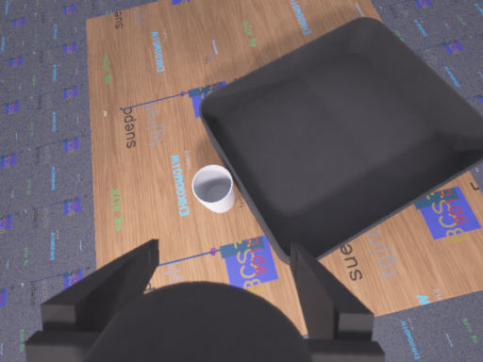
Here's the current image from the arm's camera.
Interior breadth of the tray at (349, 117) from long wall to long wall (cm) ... 31 centimeters
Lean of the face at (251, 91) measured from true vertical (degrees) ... 0°
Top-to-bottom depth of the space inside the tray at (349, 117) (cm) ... 8 centimeters
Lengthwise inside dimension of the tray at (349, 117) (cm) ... 36 centimeters
